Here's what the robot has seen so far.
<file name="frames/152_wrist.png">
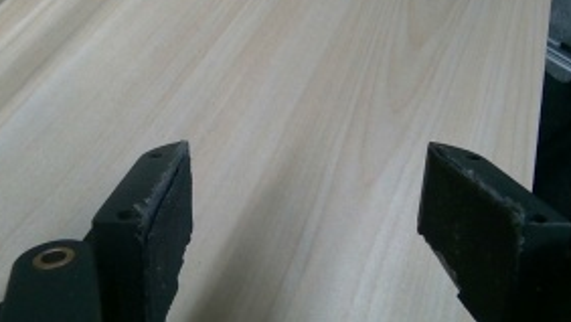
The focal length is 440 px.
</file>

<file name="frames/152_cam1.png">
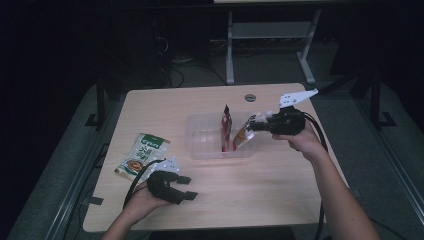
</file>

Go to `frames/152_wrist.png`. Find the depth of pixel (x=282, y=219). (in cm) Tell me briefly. Its depth is about 15.3 centimetres.
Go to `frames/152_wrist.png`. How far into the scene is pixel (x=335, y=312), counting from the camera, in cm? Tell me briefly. Somewhere near 14.5 centimetres.
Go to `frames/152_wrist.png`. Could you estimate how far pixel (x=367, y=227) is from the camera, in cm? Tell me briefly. Roughly 16.1 centimetres from the viewpoint.
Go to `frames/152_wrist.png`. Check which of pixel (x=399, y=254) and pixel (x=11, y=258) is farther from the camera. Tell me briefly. It would be pixel (x=399, y=254).
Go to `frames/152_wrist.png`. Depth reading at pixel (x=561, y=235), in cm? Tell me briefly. Its depth is about 6.9 centimetres.
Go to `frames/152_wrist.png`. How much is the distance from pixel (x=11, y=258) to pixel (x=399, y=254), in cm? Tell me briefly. Close to 12.6 centimetres.
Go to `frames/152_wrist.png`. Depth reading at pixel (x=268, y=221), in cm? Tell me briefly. 15.2 centimetres or so.
